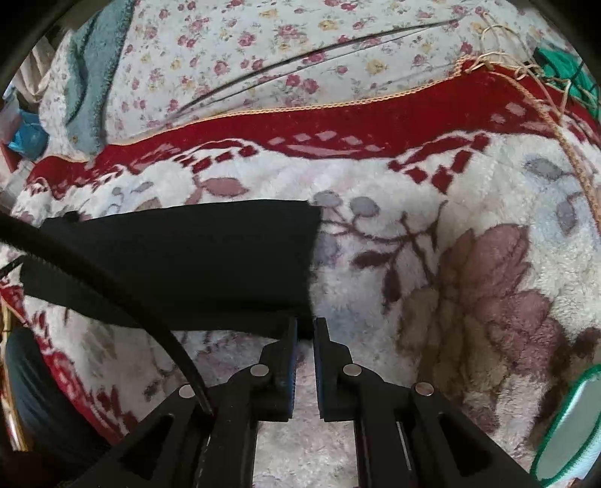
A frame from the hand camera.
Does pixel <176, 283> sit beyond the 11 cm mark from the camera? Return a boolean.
true

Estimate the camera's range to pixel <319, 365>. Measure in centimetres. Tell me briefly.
Measured from the camera, pixel <319, 365> is 8.5 cm away.

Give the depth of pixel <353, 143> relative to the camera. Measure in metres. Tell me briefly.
Pixel <353, 143> sits 0.239 m from the camera.

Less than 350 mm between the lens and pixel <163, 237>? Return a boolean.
true

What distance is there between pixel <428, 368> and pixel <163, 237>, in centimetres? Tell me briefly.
The segment joining pixel <428, 368> and pixel <163, 237> has a length of 23.4 cm.

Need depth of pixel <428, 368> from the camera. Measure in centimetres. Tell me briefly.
Pixel <428, 368> lies at roughly 13.5 cm from the camera.

